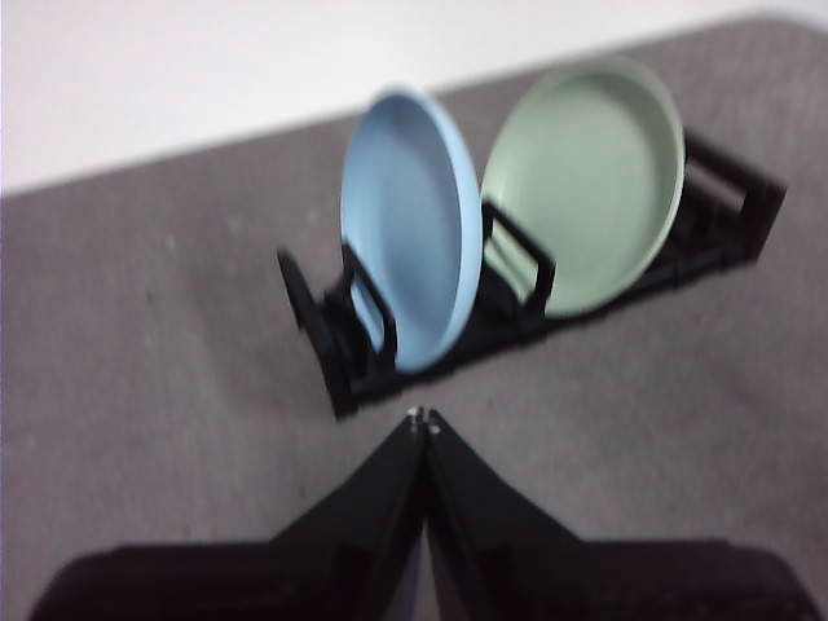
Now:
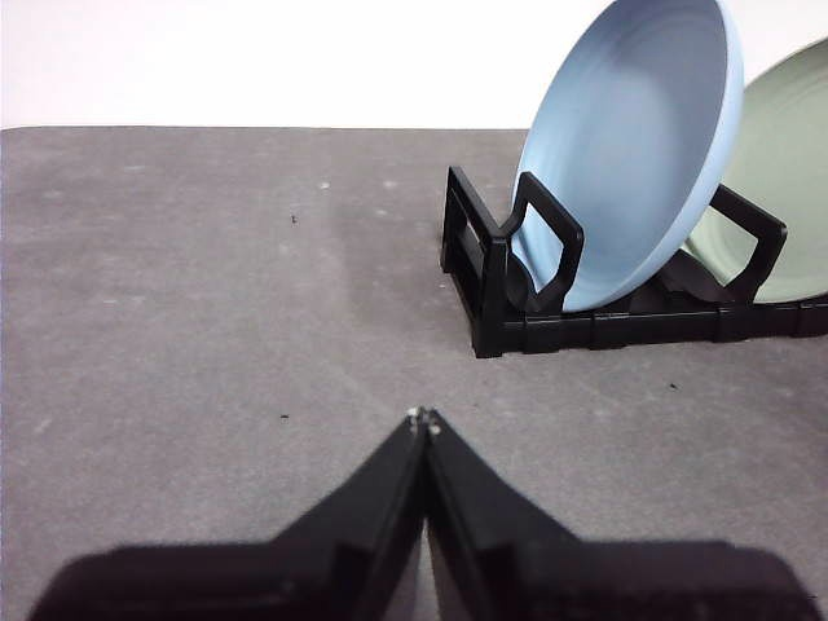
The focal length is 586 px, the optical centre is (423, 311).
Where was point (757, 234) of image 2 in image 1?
[537, 260]
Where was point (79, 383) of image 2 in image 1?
[8, 550]
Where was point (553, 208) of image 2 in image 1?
[370, 282]
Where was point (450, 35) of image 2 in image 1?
[255, 38]
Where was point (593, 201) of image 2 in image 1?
[405, 255]
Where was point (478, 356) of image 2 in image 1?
[337, 418]
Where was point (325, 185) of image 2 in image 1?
[172, 243]
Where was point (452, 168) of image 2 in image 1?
[280, 253]
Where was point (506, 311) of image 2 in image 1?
[350, 377]
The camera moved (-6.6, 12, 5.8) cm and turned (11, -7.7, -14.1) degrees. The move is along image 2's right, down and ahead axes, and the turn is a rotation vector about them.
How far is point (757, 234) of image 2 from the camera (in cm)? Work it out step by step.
Match in image 1: (537, 260)
Lens distortion: small
Without the rotation = (537, 260) rotated by (-11, 7.7, 14.1) degrees = (617, 413)
Disparity in y = 413 - 234 = 179 px
Pixels from centre = 413 - 311 = 102 px
Depth = (focal length × move down - pixels from centre × move ahead) / disparity = (586 × 12 - 102 × 5.8) / 179 = (7032 - 591.6) / 179 = 6440.4 / 179 = 36.0 cm
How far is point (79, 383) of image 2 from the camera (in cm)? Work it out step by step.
Match in image 1: (8, 550)
Lens distortion: small
Without the rotation = (8, 550) rotated by (-11, 7.7, 14.1) degrees = (32, 560)
Disparity in y = 560 - 383 = 177 px
Pixels from centre = 560 - 311 = 249 px
Depth = (focal length × move down - pixels from centre × move ahead) / disparity = (586 × 12 - 249 × 5.8) / 177 = (7032 - 1444.2) / 177 = 5587.8 / 177 = 31.6 cm
